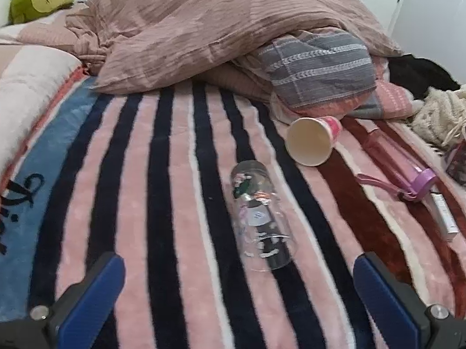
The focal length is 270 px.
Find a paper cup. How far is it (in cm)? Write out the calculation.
Pixel: (311, 140)
Endpoints: (288, 128), (333, 147)
Size in pixels = sqrt((333 - 288)^2 + (147 - 128)^2) = 49 px
True size: about 8.2 cm
Distance = focal length * true size / size in pixels = 270 * 8.2 / 49 = 45.2 cm
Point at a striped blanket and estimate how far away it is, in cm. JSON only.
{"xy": [207, 346], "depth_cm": 21.5}
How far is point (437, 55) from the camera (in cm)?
203.9
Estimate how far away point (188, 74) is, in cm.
56.7
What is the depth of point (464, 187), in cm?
55.7
